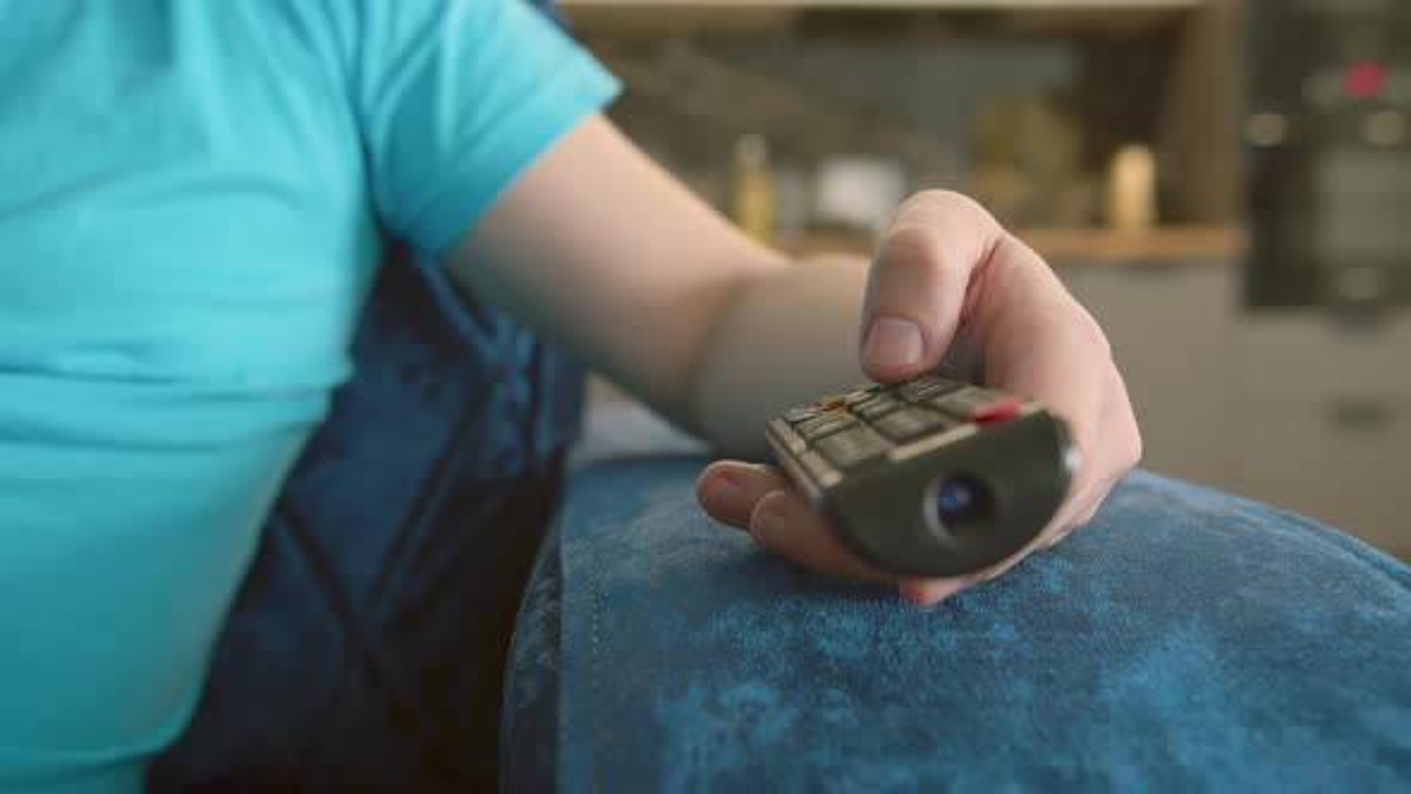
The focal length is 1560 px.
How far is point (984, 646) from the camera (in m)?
0.282
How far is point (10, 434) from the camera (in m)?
0.372
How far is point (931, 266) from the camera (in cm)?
29.8
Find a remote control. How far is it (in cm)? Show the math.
Pixel: (929, 472)
Opposite edges: (776, 455), (1067, 486)
Apparent size = √((1067 − 776)² + (486 − 455)²) = 293 px
Real size ≈ 4.8 cm
Distance = focal length × real size ÷ apparent size = 1560 × 4.8 ÷ 293 = 25.6 cm
